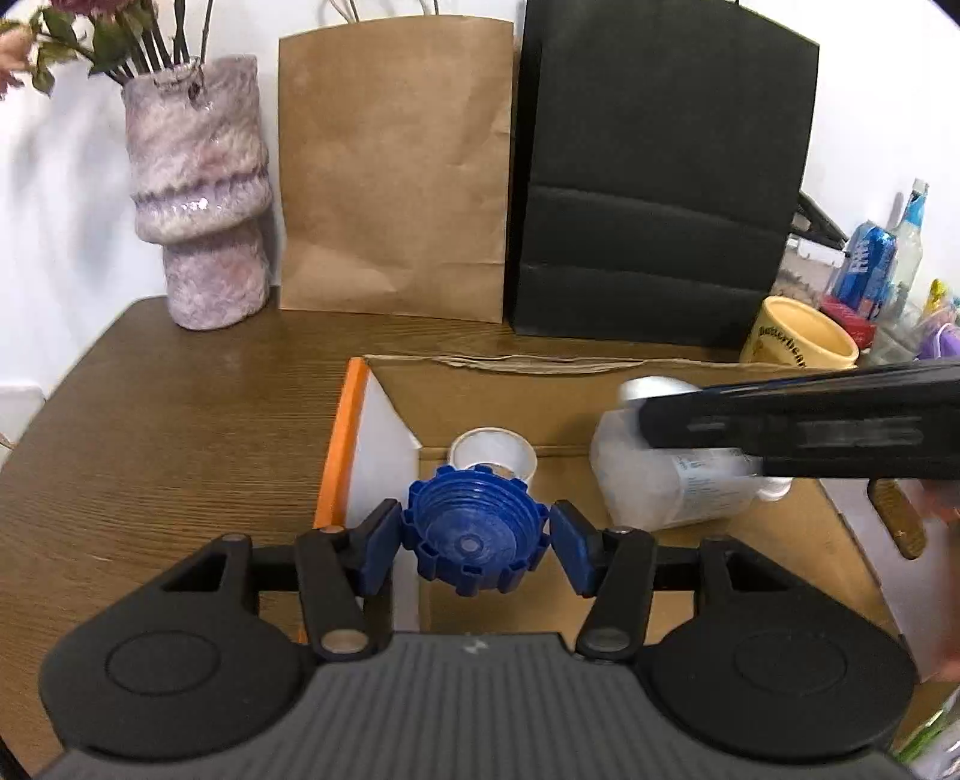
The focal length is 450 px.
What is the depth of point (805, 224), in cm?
32.9
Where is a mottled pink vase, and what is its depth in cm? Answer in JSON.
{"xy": [201, 191], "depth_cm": 27.6}
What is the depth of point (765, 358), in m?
0.30
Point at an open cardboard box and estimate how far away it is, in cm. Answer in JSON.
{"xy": [539, 365], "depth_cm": 23.0}
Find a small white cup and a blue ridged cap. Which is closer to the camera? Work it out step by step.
Small white cup: at (493, 446), depth ≈ 23.7 cm
Blue ridged cap: at (474, 533), depth ≈ 14.5 cm
Depths: 14.5 < 23.7
Closer to the camera: blue ridged cap
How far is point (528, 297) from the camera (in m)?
0.36
